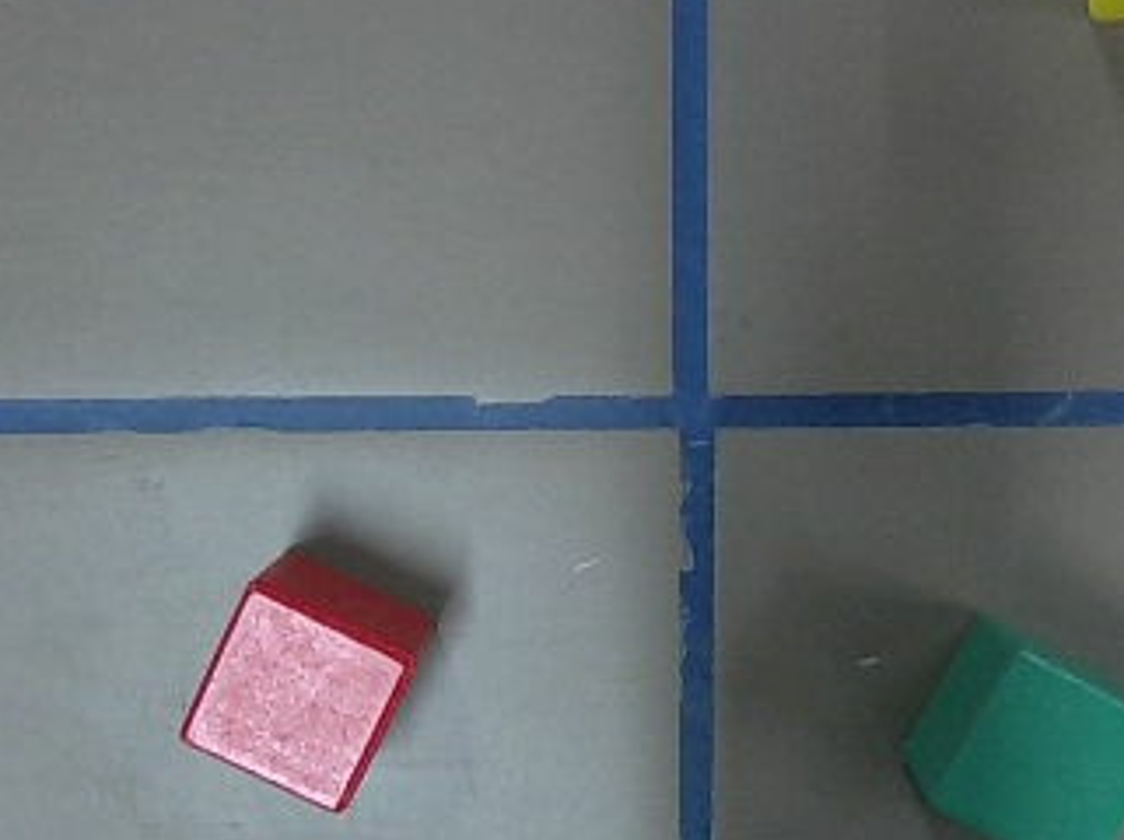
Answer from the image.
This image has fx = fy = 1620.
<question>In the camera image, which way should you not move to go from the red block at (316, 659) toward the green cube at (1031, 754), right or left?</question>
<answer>left</answer>
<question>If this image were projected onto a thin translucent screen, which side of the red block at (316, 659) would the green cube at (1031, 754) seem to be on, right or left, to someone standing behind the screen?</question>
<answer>left</answer>
